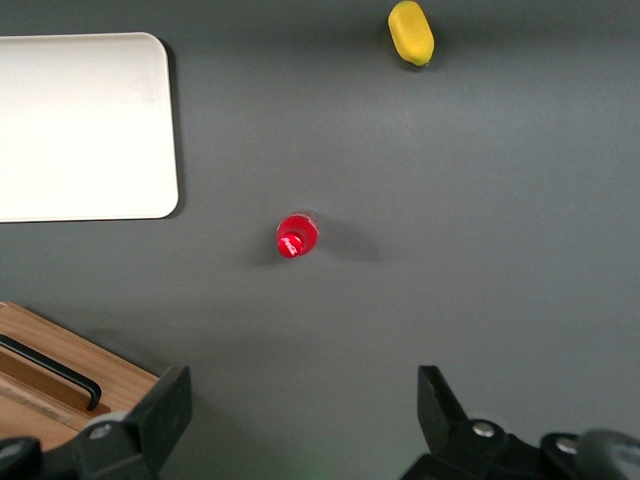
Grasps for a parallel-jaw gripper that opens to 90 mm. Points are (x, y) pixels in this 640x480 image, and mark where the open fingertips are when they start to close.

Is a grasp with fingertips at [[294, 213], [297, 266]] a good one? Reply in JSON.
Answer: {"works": true}

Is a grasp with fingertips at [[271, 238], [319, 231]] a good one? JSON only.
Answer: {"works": true}

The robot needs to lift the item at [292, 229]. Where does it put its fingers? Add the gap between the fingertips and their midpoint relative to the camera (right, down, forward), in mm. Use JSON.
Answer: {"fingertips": [[265, 243], [325, 229]], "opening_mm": 73, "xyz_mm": [-34, -5, 453]}

